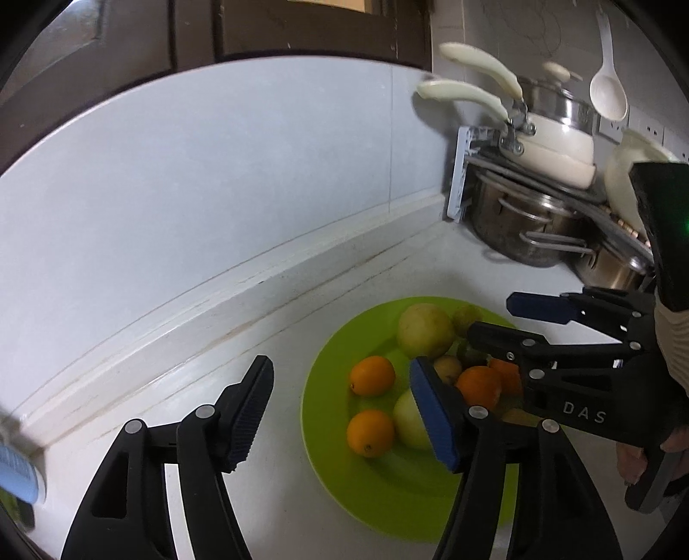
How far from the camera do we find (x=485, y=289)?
29.3 centimetres

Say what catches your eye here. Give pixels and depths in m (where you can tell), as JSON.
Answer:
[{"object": "dish rack", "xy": [463, 172], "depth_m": 0.340}, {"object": "cream pan", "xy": [556, 142]}, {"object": "lime green plate", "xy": [345, 483], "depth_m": 0.139}, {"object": "large yellow-green fruit", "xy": [425, 331], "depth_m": 0.198}, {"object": "white spoon", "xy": [607, 86]}, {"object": "wall ledge", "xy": [172, 328], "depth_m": 0.208}]

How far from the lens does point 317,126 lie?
0.698ft

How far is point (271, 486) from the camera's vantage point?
149mm

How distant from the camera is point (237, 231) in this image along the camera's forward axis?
221 millimetres

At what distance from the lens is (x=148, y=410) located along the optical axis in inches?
7.32

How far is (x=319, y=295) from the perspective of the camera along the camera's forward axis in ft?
0.977

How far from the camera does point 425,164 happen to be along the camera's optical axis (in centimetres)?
34.2

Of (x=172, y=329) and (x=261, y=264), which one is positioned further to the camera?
(x=261, y=264)

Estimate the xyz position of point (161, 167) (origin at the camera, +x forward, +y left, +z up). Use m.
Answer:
(0.146, 0.134, 0.093)

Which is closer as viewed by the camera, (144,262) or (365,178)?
(144,262)

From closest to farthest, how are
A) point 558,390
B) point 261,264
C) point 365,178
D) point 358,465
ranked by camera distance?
1. point 558,390
2. point 358,465
3. point 261,264
4. point 365,178

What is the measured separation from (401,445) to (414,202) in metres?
0.320

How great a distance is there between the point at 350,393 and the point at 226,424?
0.136 m

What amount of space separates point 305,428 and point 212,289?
0.152m

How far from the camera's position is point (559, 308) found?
13.4cm

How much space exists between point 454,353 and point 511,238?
21.5 cm

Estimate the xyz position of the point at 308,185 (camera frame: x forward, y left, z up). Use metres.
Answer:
(0.245, 0.032, 0.106)
